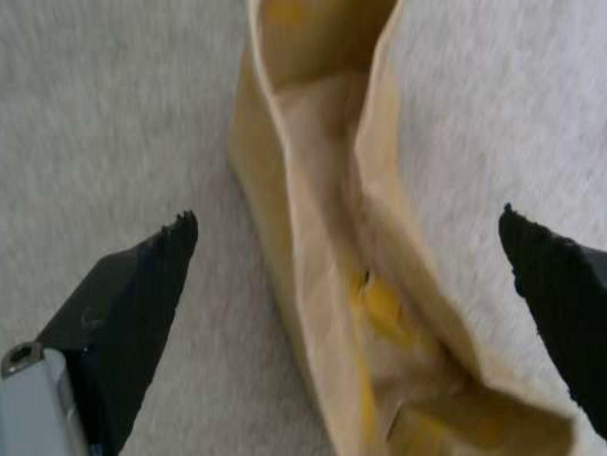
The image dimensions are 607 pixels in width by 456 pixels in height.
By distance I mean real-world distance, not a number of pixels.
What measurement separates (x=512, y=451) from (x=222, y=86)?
0.16 m

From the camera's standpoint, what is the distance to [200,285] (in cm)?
15.0

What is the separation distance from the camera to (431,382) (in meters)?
0.17

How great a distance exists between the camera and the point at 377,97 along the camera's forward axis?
14.1 centimetres

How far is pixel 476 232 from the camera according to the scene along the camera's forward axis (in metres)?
0.21

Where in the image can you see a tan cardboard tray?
(336, 275)

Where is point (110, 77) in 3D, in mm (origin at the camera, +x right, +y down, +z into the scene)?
(-75, -44, 148)

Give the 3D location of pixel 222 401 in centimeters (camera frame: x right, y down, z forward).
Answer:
(-3.1, 5.0, 14.6)

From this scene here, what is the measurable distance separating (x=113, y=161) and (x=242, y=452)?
0.319ft

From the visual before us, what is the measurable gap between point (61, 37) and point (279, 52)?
0.08 meters

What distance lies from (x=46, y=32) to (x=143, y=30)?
0.109 feet

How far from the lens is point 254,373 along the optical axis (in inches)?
6.02

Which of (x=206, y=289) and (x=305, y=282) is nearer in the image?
(x=305, y=282)

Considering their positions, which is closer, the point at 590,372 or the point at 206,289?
the point at 590,372

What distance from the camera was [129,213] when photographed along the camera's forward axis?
14.4cm

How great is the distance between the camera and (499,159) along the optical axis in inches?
8.97

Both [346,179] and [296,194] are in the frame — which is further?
[346,179]

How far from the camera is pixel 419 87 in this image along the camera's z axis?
0.21m
